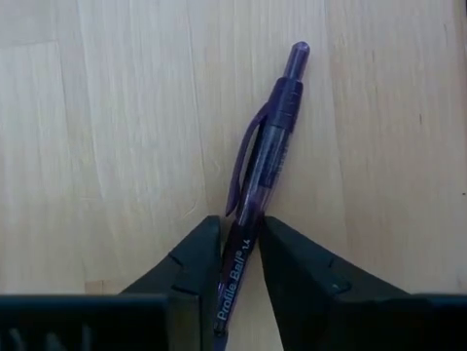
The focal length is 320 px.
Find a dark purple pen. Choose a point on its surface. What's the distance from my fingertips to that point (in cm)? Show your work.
Where the fingertips would meet: at (238, 233), depth ≈ 11.0 cm
Dark purple pen: at (274, 120), depth ≈ 9.8 cm
Forward = object depth - fingertip depth = 9.8 - 11.0 = -1.2 cm
Right of the fingertips ≈ 1.0 cm
Down from the fingertips ≈ -3.7 cm
Straight-line distance = √(forward² + right² + down²) = √((-1.2)² + 1.0² + (-3.7)²) = 4.0 cm
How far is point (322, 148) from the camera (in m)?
0.106
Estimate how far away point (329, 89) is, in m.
0.105
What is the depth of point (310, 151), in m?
0.106
